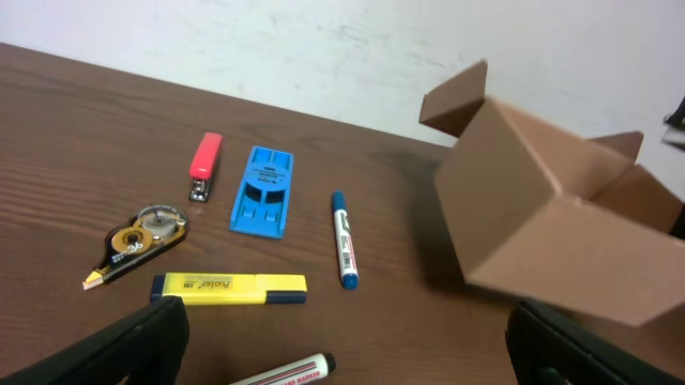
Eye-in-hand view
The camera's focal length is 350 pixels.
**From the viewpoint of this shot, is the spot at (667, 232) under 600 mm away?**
yes

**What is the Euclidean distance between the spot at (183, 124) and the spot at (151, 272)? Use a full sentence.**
The distance of the spot at (183, 124) from the spot at (151, 272) is about 255 mm.

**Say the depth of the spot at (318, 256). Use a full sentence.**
The photo places the spot at (318, 256) at a depth of 344 mm.

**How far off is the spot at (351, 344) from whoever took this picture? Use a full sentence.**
The estimated depth of the spot at (351, 344) from the camera is 276 mm.

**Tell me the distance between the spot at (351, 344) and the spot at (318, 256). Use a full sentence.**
Going straight from the spot at (351, 344) to the spot at (318, 256) covers 95 mm.

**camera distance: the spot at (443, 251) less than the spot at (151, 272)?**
no

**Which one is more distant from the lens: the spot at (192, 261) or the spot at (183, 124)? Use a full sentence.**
In this photo, of the spot at (192, 261) and the spot at (183, 124), the more distant one is the spot at (183, 124).

